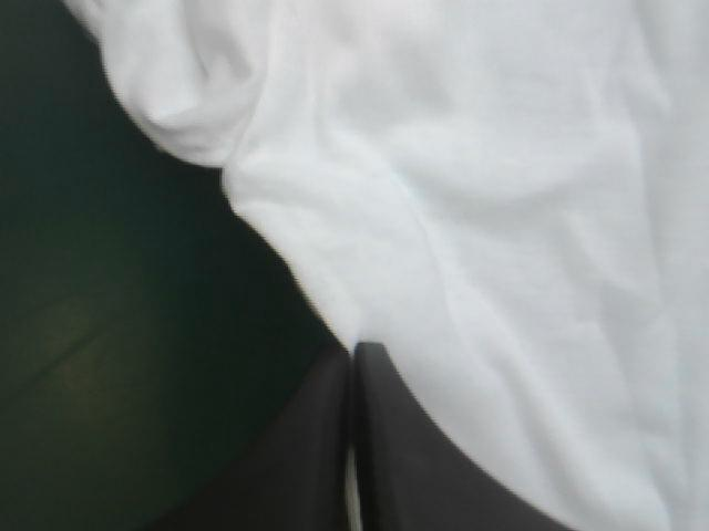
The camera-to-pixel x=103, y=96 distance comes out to 15.1cm.
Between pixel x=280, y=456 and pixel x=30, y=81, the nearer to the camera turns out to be pixel x=280, y=456.
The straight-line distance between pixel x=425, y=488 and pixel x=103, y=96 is 13.3cm.
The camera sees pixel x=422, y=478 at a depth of 6.9cm.
